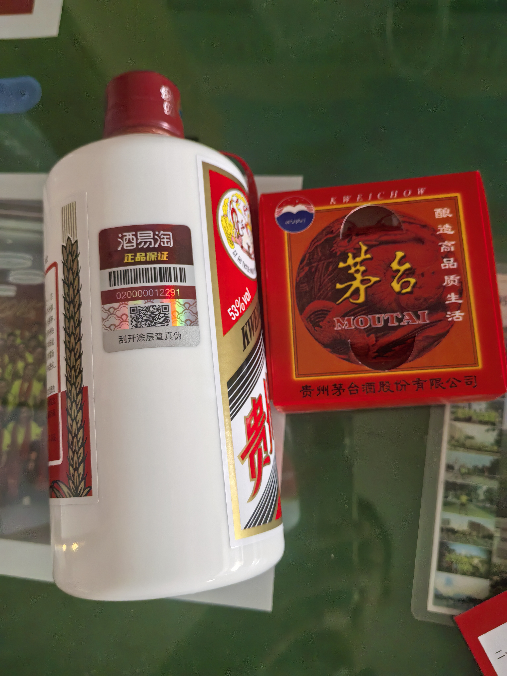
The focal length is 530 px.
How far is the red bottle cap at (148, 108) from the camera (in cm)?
21.6
